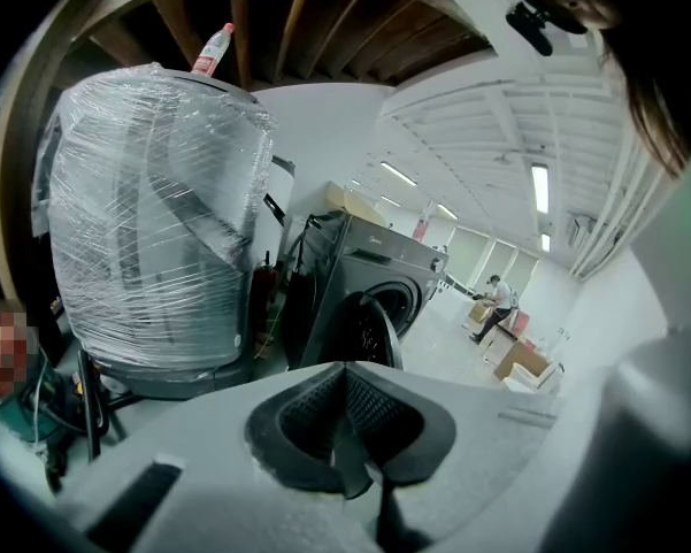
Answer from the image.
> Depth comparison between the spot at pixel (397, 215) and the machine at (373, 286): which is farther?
the spot at pixel (397, 215)
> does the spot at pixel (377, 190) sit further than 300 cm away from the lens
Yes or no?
yes
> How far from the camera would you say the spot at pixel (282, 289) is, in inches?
50.7 in
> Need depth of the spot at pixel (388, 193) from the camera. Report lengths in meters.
5.416 m
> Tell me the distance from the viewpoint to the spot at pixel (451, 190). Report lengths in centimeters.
373.7 cm
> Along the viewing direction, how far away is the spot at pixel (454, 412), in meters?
0.051 m
